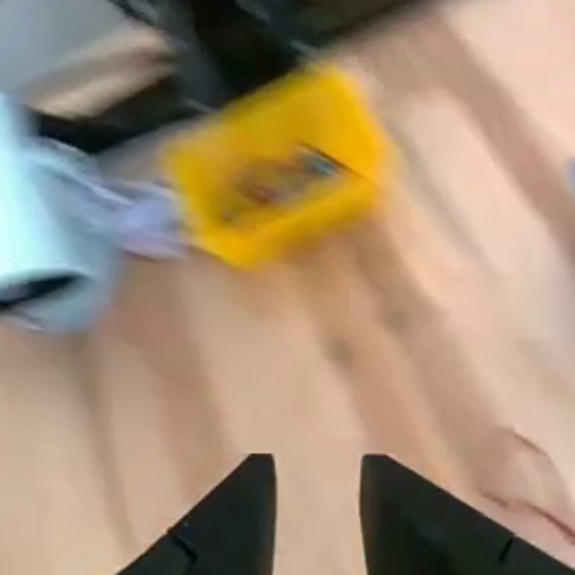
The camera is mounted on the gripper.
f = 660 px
### Judging by the image, how wide do you think the yellow basket is?
15.6 cm

### Estimate how far from the lens the yellow basket is.
53.3 cm

